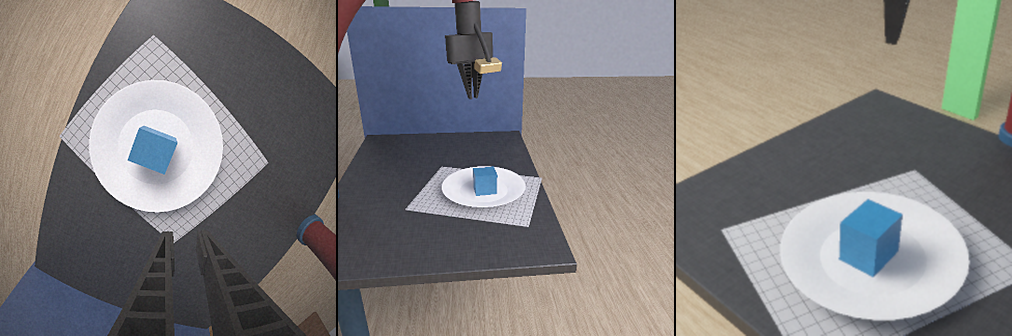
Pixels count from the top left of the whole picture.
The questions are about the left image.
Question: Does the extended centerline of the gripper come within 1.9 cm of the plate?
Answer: Nope.

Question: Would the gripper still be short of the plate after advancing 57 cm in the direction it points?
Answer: Nope.

